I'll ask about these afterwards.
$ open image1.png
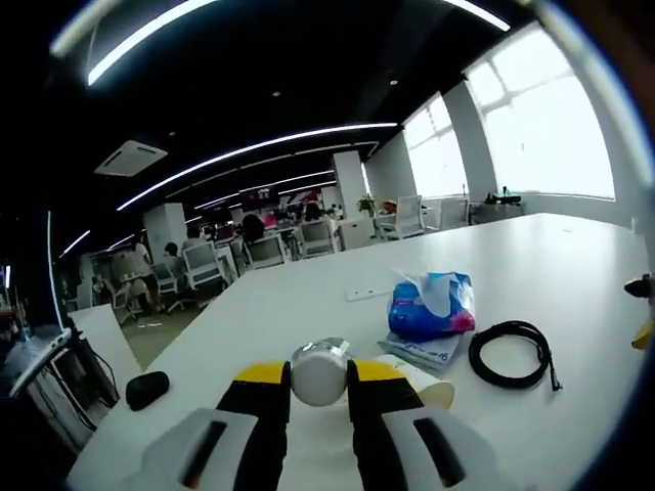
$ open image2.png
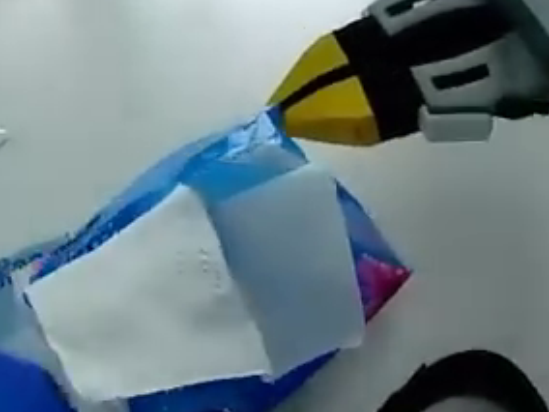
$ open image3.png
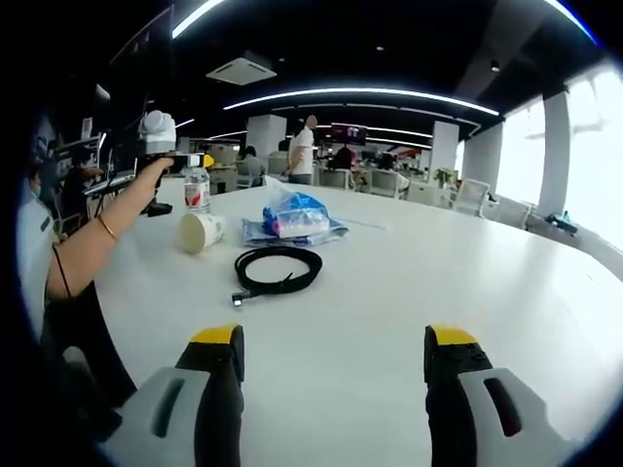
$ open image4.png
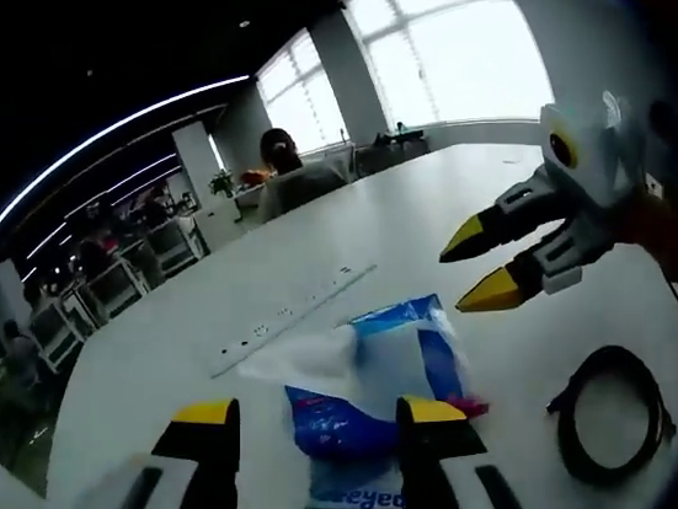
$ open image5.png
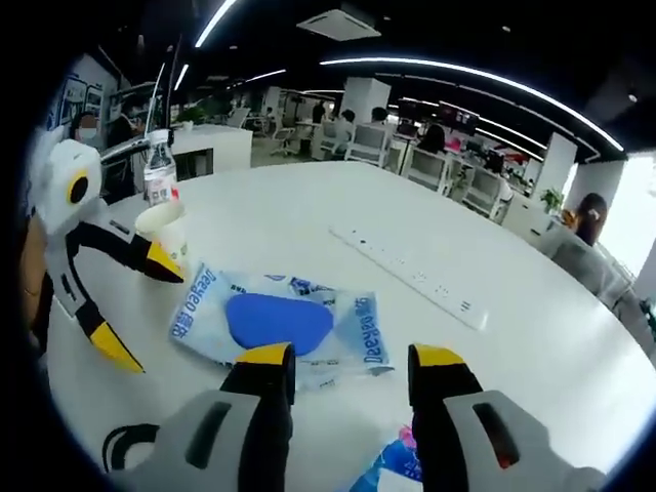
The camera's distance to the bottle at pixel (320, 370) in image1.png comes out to 0.3 feet.
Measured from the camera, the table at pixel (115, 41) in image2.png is 1.3 feet away.
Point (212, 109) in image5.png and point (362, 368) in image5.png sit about 18.3 feet from each other.
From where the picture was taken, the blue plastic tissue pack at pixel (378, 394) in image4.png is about 0.4 feet away.
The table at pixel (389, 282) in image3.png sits 1.0 feet from the camera.
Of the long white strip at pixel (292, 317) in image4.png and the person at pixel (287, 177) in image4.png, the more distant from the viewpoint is the person.
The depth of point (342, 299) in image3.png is 0.8 feet.
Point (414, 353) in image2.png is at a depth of 0.6 feet.
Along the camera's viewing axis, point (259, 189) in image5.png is 1.6 feet out.
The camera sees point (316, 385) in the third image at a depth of 0.4 feet.
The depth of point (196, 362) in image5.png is 0.5 feet.
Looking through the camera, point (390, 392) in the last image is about 0.5 feet away.
